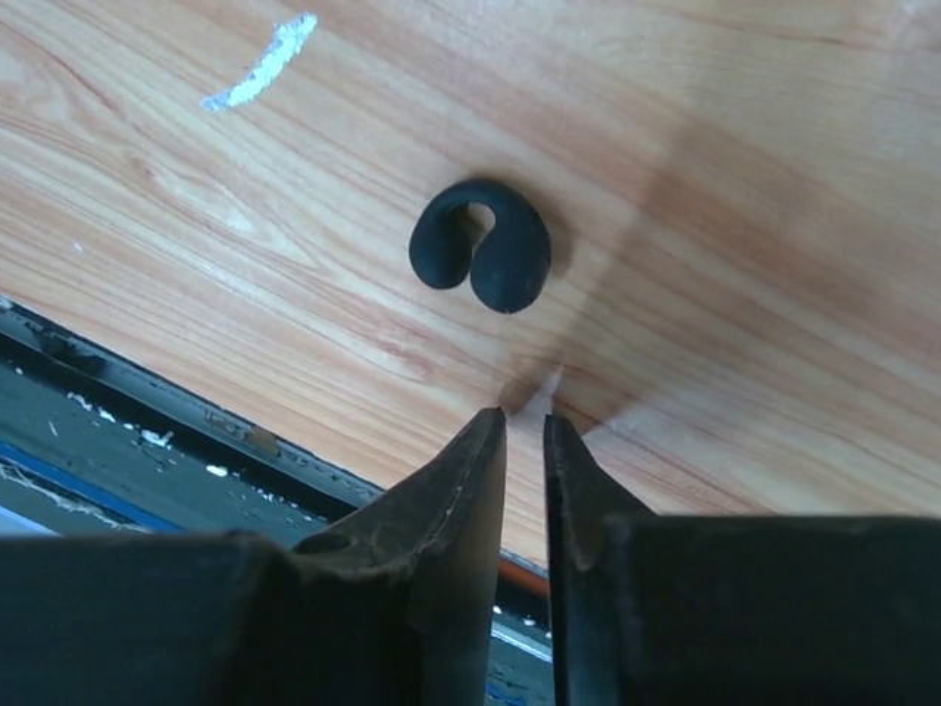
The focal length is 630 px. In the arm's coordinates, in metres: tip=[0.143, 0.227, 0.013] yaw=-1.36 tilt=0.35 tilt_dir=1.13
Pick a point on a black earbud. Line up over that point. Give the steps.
Black earbud: at (509, 264)
Spot straight below the gripper: (527, 416)
Offset right in the image ~ 0.002 m
Offset up in the image ~ 0.049 m
Image right, in the arm's axes = (cos(yaw), sin(yaw)) = (cos(-1.36), sin(-1.36)) = (0.209, -0.978)
Image up, in the arm's axes = (-sin(yaw), cos(yaw)) = (0.978, 0.209)
Move = offset right * image right + offset up * image up = 0.002 * (0.209, -0.978) + 0.049 * (0.978, 0.209) = (0.048, 0.008) m
New position = tip + move = (0.143, 0.227) + (0.048, 0.008) = (0.191, 0.235) m
Distance to move = sqrt(0.048**2 + 0.008**2) = 0.049 m
Already lined up (within 0.02 m)? 0.049 >= 0.02, so no
